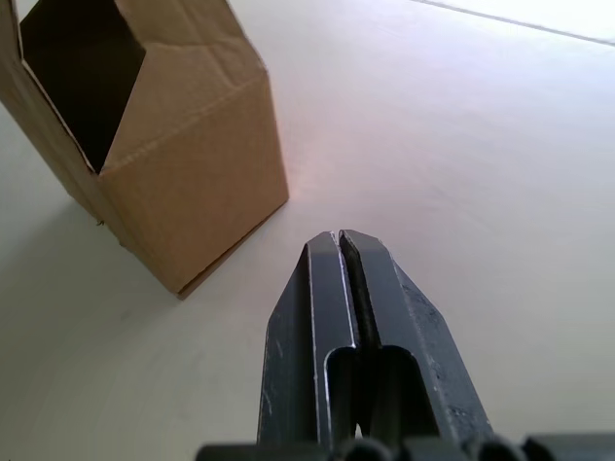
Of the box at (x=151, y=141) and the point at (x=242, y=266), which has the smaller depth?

the box at (x=151, y=141)

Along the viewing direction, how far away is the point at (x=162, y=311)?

The depth is 15.1 cm.

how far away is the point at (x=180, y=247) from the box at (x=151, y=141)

About 4.4 cm.

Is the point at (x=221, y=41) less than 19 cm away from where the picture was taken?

yep

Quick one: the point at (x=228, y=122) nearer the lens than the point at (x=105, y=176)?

nope

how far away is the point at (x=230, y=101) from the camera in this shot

It's roughly 12.9 cm from the lens.

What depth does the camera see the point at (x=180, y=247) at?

Estimated at 14.4 cm.

